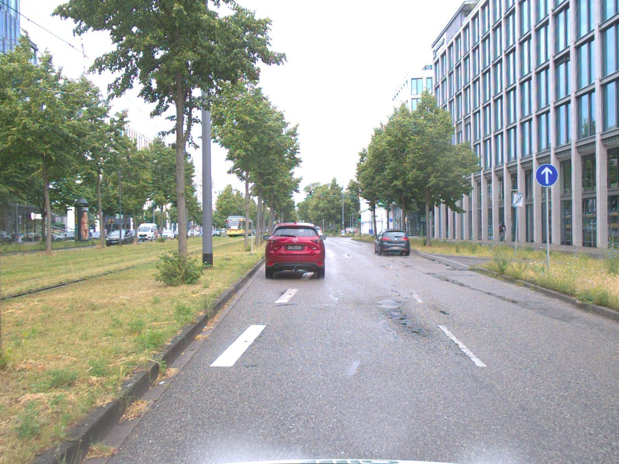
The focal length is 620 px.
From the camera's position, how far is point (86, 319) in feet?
31.1

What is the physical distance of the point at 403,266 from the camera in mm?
25823

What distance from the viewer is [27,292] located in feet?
47.9

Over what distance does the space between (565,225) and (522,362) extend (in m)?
48.6

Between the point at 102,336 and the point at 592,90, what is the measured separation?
142 ft

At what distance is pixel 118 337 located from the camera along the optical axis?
24.9ft

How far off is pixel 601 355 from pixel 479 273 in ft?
46.2

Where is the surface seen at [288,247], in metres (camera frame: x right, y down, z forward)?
(-0.62, 0.44, 18.17)

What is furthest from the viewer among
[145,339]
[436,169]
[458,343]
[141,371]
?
[436,169]

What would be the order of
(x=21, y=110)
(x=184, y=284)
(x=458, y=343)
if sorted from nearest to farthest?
(x=458, y=343), (x=184, y=284), (x=21, y=110)

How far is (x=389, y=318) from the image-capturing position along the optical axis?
10739 mm

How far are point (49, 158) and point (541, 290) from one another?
30782 millimetres

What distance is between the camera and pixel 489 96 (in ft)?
217

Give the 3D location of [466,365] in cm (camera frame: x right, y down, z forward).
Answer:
(176, 142, 699)

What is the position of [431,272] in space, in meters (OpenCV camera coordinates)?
(4.34, 1.37, 22.09)

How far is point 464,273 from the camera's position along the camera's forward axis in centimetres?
2151

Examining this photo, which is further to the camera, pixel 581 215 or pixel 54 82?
pixel 581 215

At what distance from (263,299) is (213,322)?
3501 mm

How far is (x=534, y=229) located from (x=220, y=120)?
101 ft

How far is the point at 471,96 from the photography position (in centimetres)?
7156

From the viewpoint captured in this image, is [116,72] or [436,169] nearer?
[116,72]

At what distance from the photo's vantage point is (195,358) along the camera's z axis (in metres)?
7.41

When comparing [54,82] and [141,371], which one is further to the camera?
[54,82]
